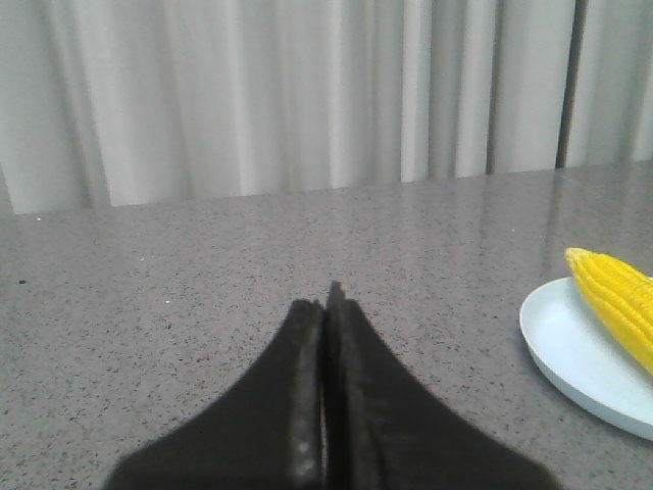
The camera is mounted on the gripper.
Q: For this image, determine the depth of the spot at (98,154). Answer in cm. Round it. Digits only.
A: 69
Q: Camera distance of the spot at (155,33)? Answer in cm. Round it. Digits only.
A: 64
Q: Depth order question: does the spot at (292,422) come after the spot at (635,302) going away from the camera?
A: No
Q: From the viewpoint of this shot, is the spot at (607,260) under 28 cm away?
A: No
